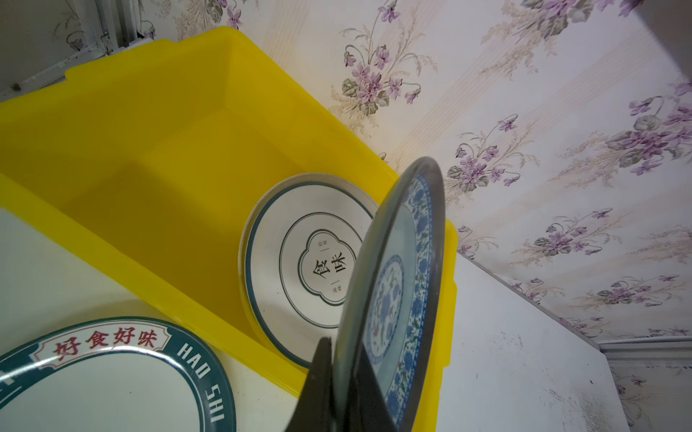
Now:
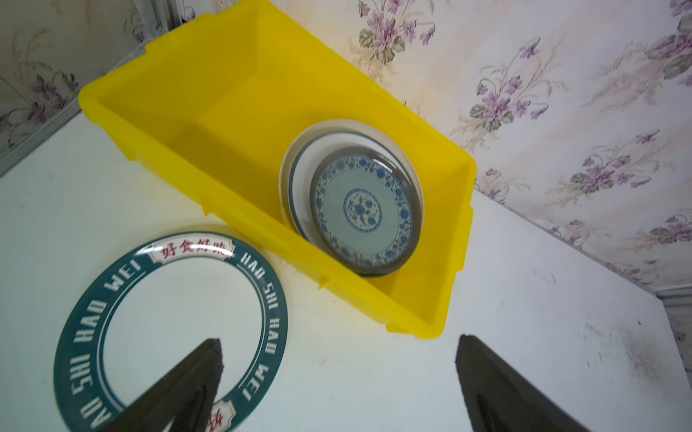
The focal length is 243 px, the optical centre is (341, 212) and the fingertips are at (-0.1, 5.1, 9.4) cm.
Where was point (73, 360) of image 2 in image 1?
out of view
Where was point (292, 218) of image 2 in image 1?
[250, 302]
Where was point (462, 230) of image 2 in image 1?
[447, 312]
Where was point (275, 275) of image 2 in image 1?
[224, 373]
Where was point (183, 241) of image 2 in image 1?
[92, 333]
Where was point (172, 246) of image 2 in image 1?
[73, 342]
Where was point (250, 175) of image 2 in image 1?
[204, 234]
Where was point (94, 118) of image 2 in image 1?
out of view
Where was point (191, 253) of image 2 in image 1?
[103, 348]
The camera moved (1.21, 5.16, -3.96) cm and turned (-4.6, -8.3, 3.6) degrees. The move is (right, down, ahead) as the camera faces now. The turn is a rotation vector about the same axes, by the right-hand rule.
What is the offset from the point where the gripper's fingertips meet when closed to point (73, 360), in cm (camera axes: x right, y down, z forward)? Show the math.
Same point in image 1: out of view, so can't triangulate
Estimated depth ≈ 19.7 cm
Right of the camera ≈ -21.8 cm
Down from the camera ≈ 11.2 cm
From the fingertips = (right, down, depth) - fingertips = (-21.8, 11.2, 19.7) - (-0.1, 5.1, 9.4) = (-21.7, 6.1, 10.3) cm
Is that point where the fingertips would close? no
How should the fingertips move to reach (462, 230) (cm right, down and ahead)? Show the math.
Same point in image 1: (447, 312)
Lens distortion: small, but non-square pixels can throw off triangulation
Estimated depth ≈ 28.1 cm
Right of the camera ≈ 14.0 cm
Down from the camera ≈ 1.9 cm
From the fingertips = (right, down, depth) - fingertips = (14.0, 1.9, 28.1) - (-0.1, 5.1, 9.4) = (14.1, -3.2, 18.7) cm
Is that point where the fingertips would close? no
